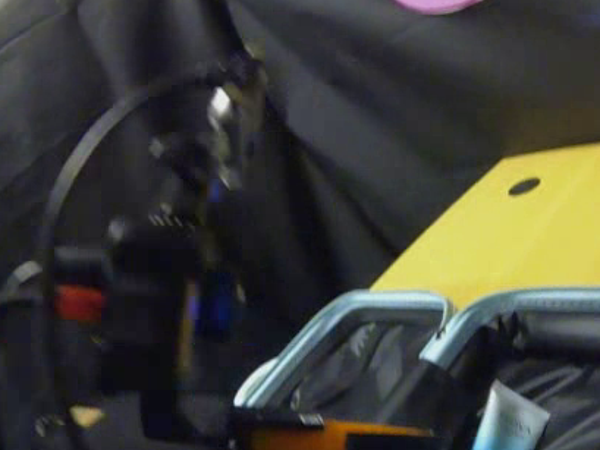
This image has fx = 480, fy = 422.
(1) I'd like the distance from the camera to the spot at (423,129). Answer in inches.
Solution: 34.5
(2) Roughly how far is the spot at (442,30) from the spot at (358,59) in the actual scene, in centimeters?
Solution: 20.3
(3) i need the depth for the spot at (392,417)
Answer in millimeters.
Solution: 341
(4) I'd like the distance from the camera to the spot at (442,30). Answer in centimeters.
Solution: 70.9
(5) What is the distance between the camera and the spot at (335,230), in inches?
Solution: 43.8
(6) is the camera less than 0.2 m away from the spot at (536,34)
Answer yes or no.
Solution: No.
